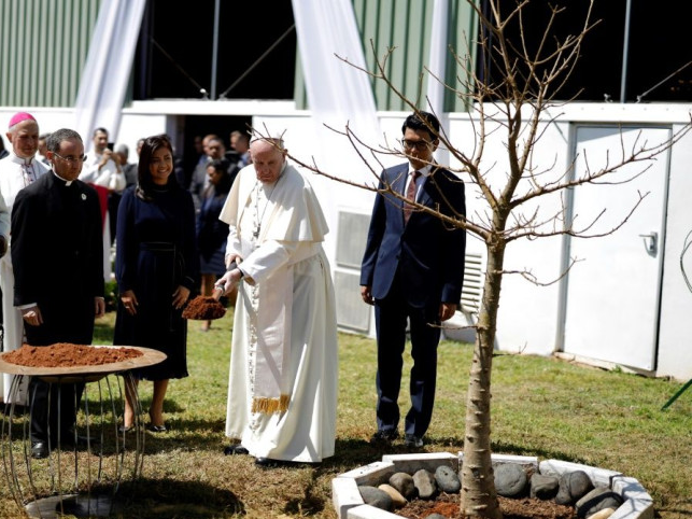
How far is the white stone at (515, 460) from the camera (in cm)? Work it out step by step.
Edges: (491, 460), (539, 463)
Physical size ≈ 27.1 cm
Size in the image = √((539 - 491)² + (463 - 460)²) = 48 px
Focal length ≈ 1060 px
Distance = focal length · physical size / size in the image = 1060 · 27.1 / 48 = 598.5 cm
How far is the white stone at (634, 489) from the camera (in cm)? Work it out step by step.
Edges: (612, 478), (653, 499)
Physical size ≈ 23.8 cm
Size in the image = √((653 - 612)² + (499 - 478)²) = 46 px
Distance = focal length · physical size / size in the image = 1060 · 23.8 / 46 = 548.4 cm
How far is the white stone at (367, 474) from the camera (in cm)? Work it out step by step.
Edges: (334, 481), (391, 463)
Physical size ≈ 32.6 cm
Size in the image = √((391 - 334)² + (481 - 463)²) = 60 px
Distance = focal length · physical size / size in the image = 1060 · 32.6 / 60 = 575.9 cm
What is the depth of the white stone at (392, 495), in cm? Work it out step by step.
Edges: (381, 484), (405, 504)
Physical size ≈ 16.2 cm
Size in the image = √((405 - 381)² + (504 - 484)²) = 31 px
Distance = focal length · physical size / size in the image = 1060 · 16.2 / 31 = 553.9 cm
